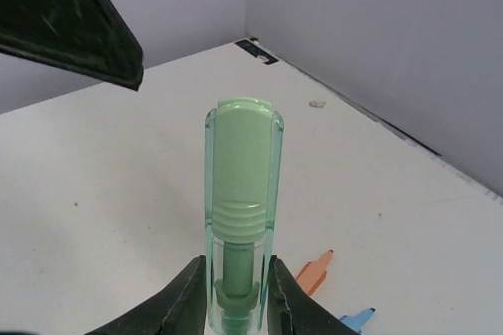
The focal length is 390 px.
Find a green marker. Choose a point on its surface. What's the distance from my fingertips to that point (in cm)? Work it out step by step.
Where the fingertips would meet: pixel (237, 268), depth ≈ 14.9 cm
Green marker: pixel (242, 178), depth ≈ 13.0 cm
Ahead = object depth − fingertip depth = 13.0 − 14.9 = -1.9 cm
Right of the fingertips ≈ 0.2 cm
Down from the fingertips ≈ -3.2 cm
Distance = √(ahead² + right² + down²) = √((-1.9)² + 0.2² + (-3.2)²) = 3.7 cm
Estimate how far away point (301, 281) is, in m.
0.449
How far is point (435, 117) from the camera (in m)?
0.640
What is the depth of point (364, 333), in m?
0.425
